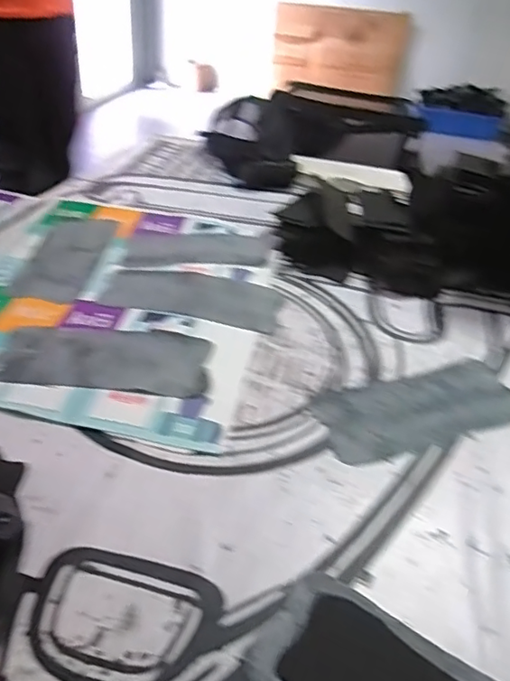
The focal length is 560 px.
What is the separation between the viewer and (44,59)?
164.1cm

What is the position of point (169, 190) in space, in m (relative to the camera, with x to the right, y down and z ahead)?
(-0.152, -0.265, 0.985)

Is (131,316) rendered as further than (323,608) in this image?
Yes

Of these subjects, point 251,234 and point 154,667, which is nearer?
point 154,667

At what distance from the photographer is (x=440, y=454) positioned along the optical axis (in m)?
0.54

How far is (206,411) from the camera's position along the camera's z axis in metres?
0.55

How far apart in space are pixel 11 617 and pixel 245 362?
331 mm

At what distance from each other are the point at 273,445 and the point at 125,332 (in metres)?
0.22

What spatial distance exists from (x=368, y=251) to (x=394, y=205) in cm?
14.3

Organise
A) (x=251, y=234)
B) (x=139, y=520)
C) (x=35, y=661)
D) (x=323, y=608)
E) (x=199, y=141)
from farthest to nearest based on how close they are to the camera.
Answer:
(x=199, y=141)
(x=251, y=234)
(x=139, y=520)
(x=323, y=608)
(x=35, y=661)

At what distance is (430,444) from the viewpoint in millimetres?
543

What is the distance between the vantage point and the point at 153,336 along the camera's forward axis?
635 millimetres

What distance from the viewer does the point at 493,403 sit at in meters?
0.60

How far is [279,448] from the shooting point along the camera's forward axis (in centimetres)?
52.3

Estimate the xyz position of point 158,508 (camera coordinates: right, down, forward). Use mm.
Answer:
(-80, 139, 462)

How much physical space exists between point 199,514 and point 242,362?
7.85 inches

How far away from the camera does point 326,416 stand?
22.23 inches

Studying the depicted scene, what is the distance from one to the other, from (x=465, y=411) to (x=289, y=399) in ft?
0.60

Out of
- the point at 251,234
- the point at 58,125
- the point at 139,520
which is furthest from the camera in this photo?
the point at 58,125

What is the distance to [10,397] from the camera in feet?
1.78

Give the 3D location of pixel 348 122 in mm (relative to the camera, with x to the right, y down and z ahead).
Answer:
(281, -658, 1701)

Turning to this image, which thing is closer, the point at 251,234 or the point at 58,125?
the point at 251,234

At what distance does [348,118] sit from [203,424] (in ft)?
4.66
